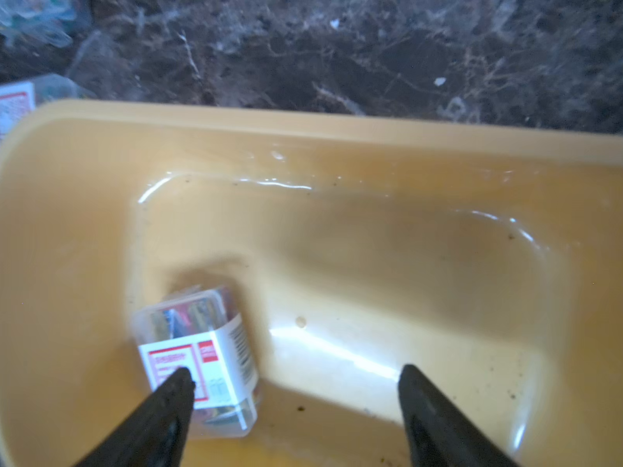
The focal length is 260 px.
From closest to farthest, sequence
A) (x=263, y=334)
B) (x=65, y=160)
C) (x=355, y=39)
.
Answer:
(x=65, y=160)
(x=355, y=39)
(x=263, y=334)

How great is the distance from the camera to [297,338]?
14.1cm

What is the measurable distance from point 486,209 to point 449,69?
0.060 metres

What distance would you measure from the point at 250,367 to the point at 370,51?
155 millimetres

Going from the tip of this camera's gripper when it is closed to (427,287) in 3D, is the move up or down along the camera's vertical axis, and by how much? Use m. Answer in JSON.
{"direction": "up", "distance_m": 0.027}

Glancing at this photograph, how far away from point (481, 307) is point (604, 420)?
0.064m

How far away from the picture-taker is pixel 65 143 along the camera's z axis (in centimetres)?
9.4

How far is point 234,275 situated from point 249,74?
0.100 meters

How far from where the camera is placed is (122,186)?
136 millimetres

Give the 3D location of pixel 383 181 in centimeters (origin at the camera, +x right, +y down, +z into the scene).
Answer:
(3.3, -2.2, 12.2)

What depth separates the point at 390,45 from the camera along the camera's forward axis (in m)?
0.122

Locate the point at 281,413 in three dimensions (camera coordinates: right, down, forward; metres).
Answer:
(-0.017, 0.096, 0.148)

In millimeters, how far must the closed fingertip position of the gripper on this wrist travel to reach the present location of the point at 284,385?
59

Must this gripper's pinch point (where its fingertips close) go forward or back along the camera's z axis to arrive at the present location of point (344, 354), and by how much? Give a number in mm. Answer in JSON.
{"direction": "forward", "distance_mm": 43}

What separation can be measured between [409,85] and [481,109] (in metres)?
0.032

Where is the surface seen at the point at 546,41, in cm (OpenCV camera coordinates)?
(9.5, -7.3, 11.2)

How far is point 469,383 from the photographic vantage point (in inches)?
5.04

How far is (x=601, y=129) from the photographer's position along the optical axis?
4.41 inches

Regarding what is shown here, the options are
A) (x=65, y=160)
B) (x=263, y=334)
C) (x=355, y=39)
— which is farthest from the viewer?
(x=263, y=334)

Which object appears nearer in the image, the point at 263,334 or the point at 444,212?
the point at 444,212

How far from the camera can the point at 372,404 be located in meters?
0.138

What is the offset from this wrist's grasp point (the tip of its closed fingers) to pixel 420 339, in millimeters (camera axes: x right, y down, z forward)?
(57, -3, 34)

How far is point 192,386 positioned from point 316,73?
0.457 ft

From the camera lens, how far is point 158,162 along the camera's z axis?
0.133m

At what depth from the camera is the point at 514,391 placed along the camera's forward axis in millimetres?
125

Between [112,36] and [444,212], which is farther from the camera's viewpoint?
[112,36]

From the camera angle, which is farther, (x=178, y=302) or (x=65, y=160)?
(x=178, y=302)
